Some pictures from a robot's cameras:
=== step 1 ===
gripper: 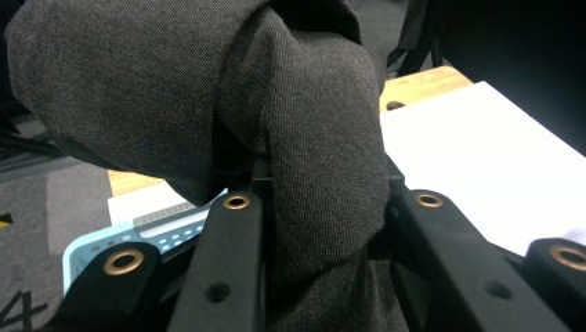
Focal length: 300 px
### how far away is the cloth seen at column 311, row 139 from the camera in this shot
8.0 centimetres

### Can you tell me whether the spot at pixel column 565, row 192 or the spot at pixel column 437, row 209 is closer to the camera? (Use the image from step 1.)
the spot at pixel column 437, row 209

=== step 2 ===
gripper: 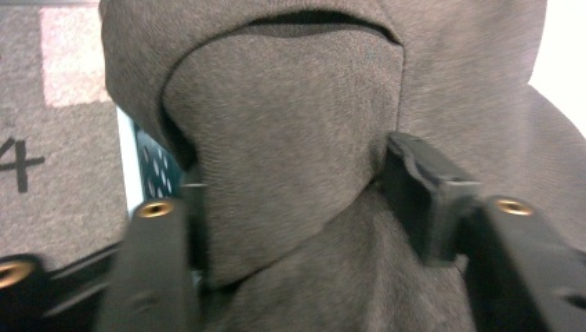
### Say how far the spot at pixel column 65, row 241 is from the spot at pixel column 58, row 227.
3.8 centimetres

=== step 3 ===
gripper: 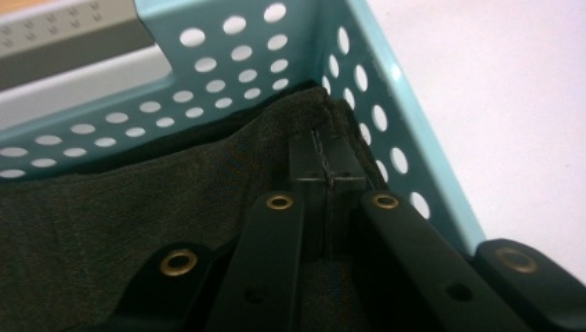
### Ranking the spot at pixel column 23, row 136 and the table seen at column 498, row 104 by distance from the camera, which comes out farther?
the table seen at column 498, row 104

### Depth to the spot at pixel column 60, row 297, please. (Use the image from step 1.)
87.7 centimetres

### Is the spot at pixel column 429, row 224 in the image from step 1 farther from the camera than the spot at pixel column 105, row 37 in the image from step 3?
no

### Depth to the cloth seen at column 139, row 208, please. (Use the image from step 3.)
14.8 centimetres

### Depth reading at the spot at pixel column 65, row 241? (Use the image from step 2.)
70.2 centimetres

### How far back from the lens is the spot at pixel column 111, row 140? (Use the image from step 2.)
80.5 centimetres

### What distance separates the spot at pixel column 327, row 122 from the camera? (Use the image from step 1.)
8.1 centimetres

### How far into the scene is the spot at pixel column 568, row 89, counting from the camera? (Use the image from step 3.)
18.2 centimetres

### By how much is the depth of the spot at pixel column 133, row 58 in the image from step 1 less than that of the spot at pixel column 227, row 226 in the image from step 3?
5.8 centimetres

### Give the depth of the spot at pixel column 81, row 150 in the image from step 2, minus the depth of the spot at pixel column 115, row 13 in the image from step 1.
69.4 centimetres

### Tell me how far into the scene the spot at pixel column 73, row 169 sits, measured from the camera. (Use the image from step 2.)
76.0 centimetres

